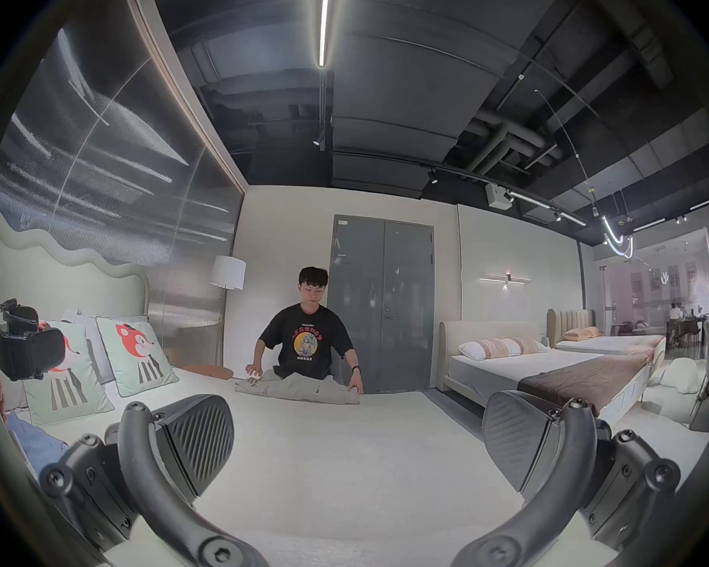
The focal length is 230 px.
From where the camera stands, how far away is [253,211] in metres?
2.94

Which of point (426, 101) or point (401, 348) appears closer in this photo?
point (426, 101)

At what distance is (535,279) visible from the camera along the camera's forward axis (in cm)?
315.2

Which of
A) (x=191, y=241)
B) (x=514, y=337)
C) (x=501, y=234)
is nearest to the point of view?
(x=191, y=241)

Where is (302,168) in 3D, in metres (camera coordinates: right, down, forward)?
(-0.808, -1.749, 3.093)

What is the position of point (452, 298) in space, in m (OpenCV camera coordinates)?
(1.390, 0.210, 2.997)

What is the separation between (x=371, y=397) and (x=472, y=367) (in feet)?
4.95

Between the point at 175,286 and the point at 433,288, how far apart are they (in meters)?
3.05

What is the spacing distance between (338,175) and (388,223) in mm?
965

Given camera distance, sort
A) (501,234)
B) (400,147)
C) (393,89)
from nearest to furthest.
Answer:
(393,89) < (400,147) < (501,234)

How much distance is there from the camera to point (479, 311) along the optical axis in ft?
9.81

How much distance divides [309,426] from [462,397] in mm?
2150

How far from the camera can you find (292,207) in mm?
2994

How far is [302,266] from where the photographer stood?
2.88 meters

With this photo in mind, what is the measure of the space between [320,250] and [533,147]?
3742 mm

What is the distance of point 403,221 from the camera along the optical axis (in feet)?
10.18

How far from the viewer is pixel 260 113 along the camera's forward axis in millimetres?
2532

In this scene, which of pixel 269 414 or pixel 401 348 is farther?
pixel 401 348

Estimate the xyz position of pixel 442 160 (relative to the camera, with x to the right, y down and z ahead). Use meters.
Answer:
(1.027, -1.460, 2.279)

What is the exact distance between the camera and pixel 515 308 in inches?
119.71

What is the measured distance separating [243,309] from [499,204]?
4.33m

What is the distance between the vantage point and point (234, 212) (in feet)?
9.08

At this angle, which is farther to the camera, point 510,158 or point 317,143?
point 510,158
